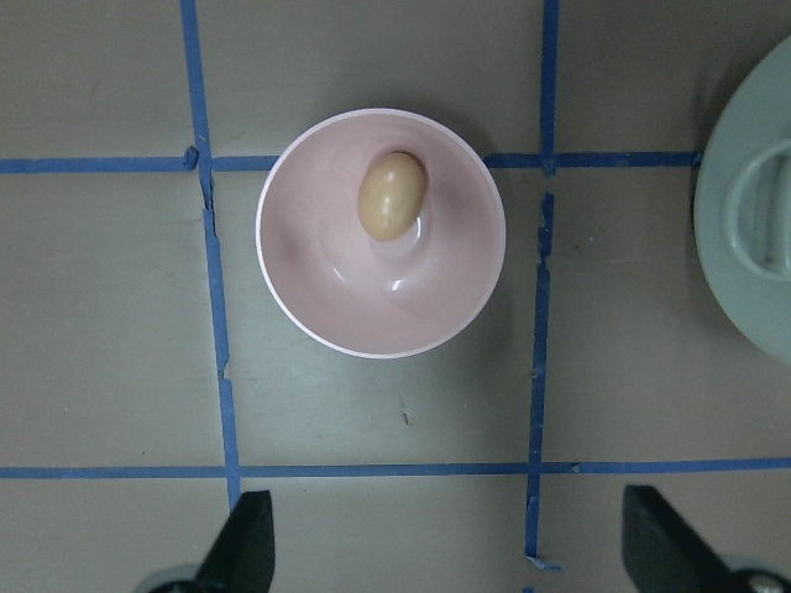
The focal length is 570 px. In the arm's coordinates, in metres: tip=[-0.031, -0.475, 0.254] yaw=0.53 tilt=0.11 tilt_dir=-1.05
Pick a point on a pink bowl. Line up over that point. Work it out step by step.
Pink bowl: pixel (375, 299)
Where the gripper would land: (416, 304)
Offset right in the image: about -0.029 m
Offset up in the image: about 0.004 m
Image right, in the arm's axes = (cos(yaw), sin(yaw)) = (cos(0.53), sin(0.53)) = (0.863, 0.506)
Image up, in the arm's axes = (-sin(yaw), cos(yaw)) = (-0.506, 0.863)
Move = offset right * image right + offset up * image up = -0.029 * (0.863, 0.506) + 0.004 * (-0.506, 0.863) = (-0.027, -0.011) m
New position = tip + move = (-0.031, -0.475) + (-0.027, -0.011) = (-0.058, -0.486) m
Distance to move = sqrt((-0.027)^2 + (-0.011)^2) = 0.029 m
Lined up already (within 0.02 m)? 0.029 >= 0.02, so no
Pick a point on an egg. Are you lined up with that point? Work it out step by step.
Egg: pixel (393, 184)
Where the gripper would land: (416, 304)
Offset right in the image: about -0.015 m
Offset up in the image: about 0.083 m
Image right, in the arm's axes = (cos(yaw), sin(yaw)) = (cos(0.53), sin(0.53)) = (0.863, 0.506)
Image up, in the arm's axes = (-sin(yaw), cos(yaw)) = (-0.506, 0.863)
Move = offset right * image right + offset up * image up = -0.015 * (0.863, 0.506) + 0.083 * (-0.506, 0.863) = (-0.055, 0.064) m
New position = tip + move = (-0.031, -0.475) + (-0.055, 0.064) = (-0.086, -0.411) m
Distance to move = sqrt((-0.055)^2 + 0.064^2) = 0.084 m
Lined up (within 0.02 m)? 0.084 >= 0.02, so no
